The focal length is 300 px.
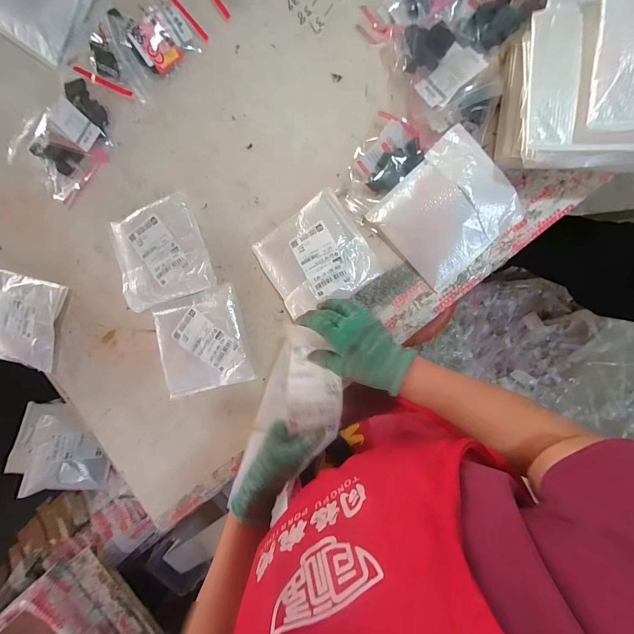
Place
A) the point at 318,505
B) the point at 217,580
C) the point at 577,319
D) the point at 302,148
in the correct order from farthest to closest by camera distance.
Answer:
1. the point at 577,319
2. the point at 302,148
3. the point at 217,580
4. the point at 318,505

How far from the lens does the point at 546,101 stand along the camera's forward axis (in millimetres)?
413

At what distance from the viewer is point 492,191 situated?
48.6 centimetres

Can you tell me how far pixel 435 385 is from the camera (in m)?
0.35

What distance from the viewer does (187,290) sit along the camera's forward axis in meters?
0.58

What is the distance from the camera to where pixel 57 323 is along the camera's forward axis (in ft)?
2.02

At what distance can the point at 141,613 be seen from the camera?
675 millimetres

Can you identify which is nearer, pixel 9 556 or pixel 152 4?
pixel 152 4

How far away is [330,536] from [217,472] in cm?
43.4

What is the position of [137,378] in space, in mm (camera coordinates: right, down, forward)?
(-378, 129, 631)

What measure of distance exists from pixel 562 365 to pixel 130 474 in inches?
66.29

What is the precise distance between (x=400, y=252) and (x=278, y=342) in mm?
289

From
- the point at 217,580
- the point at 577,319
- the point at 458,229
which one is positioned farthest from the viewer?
the point at 577,319

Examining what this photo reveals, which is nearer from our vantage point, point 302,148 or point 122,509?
point 302,148

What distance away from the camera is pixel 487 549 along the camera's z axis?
0.19 m

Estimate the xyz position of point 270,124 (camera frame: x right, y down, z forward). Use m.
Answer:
(-0.090, -0.374, 0.583)

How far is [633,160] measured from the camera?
0.49m

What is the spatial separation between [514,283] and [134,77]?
144.0 cm

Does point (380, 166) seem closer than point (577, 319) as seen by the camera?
Yes

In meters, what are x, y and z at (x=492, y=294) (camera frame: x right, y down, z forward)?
(0.770, -0.099, 1.317)

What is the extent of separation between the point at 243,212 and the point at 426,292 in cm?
38.7

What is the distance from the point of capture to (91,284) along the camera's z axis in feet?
2.06

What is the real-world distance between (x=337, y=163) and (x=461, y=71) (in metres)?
0.24
